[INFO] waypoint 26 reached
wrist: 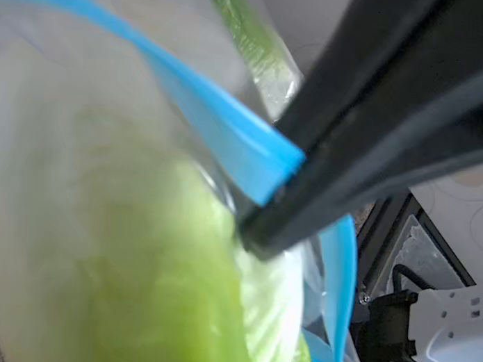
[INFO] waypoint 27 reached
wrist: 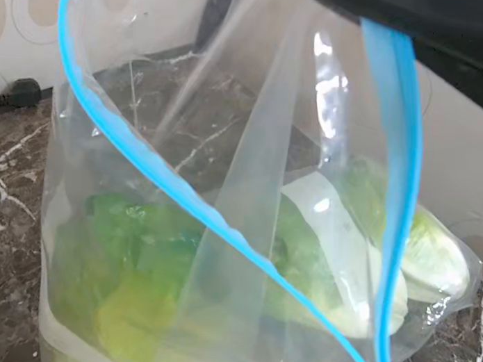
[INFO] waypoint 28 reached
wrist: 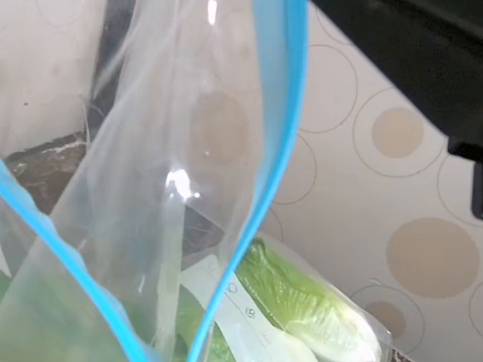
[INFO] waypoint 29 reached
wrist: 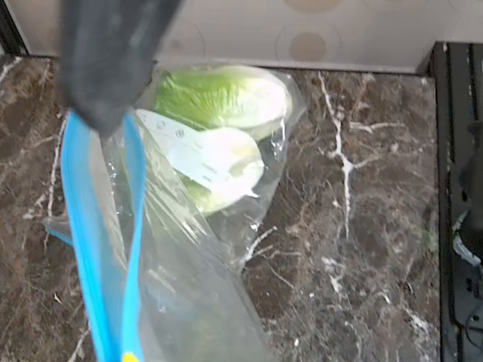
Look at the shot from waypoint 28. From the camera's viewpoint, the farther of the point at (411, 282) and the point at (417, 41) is the point at (411, 282).
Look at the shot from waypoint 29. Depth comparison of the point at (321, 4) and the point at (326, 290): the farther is the point at (321, 4).
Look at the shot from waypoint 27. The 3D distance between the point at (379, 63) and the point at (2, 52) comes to 57 centimetres.
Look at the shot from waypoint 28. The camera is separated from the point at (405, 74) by 11 centimetres.
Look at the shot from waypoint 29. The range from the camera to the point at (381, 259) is 57 centimetres.
